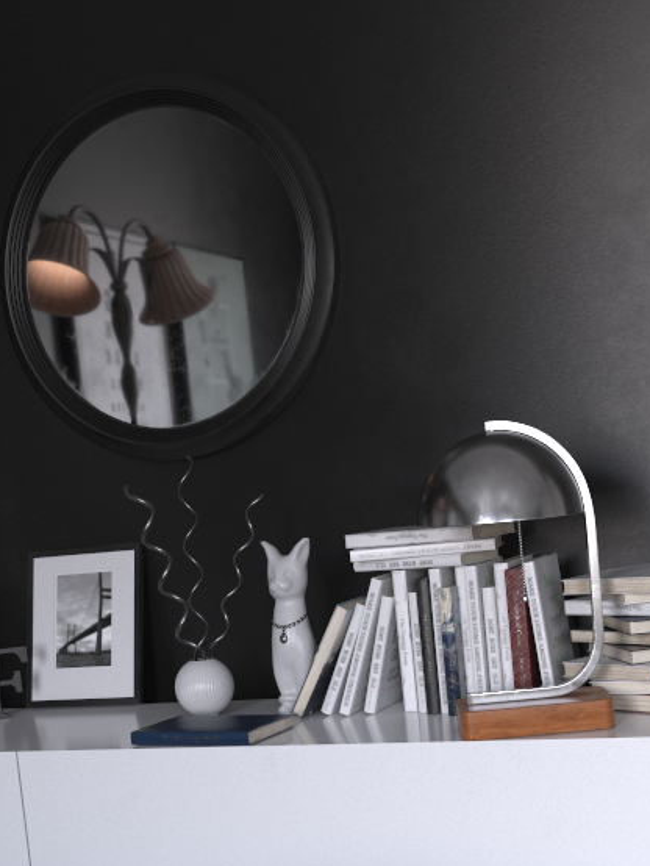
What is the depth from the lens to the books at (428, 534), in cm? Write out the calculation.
Edges: (345, 541), (514, 528)
Real size across the line of sight ≈ 37.1 cm
Size in the image = √((514 − 345)² + (541 − 528)²) = 169 px
Focal length ≈ 1390 px
Depth = focal length × real size / size in the image = 1390 × 37.1 / 169 = 305.1 cm
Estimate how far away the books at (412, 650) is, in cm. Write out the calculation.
Edges: (409, 568), (422, 713)
Real size across the line of sight ≈ 32.2 cm
Size in the image = √((422 − 409)² + (713 − 568)²) = 146 px
Depth = focal length × real size / size in the image = 1390 × 32.2 / 146 = 306.6 cm
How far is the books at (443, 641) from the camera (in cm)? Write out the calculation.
Edges: (441, 567), (453, 714)
Real size across the line of sight ≈ 32.0 cm
Size in the image = √((453 − 441)² + (714 − 567)²) = 147 px
Depth = focal length × real size / size in the image = 1390 × 32.0 / 147 = 302.6 cm
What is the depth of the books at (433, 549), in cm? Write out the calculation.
Edges: (349, 556), (498, 543)
Real size across the line of sight ≈ 32.3 cm
Size in the image = √((498 − 349)² + (556 − 543)²) = 150 px
Depth = focal length × real size / size in the image = 1390 × 32.3 / 150 = 299.3 cm
